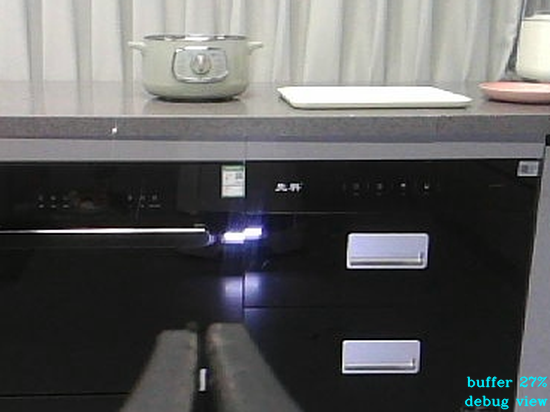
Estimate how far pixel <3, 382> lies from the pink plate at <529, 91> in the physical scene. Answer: 4.1 feet.
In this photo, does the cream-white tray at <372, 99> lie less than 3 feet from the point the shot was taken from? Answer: No.
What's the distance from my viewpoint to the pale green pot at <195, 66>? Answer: 5.0 feet.
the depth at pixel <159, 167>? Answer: 4.7 feet.
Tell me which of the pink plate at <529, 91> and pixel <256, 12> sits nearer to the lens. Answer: The pink plate at <529, 91>.
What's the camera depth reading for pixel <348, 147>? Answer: 4.8 feet.
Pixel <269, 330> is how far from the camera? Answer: 5.1 feet.
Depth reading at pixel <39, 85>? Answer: 5.9 feet.
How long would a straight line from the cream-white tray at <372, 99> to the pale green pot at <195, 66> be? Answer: 1.3 feet.
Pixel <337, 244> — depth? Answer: 5.0 feet.
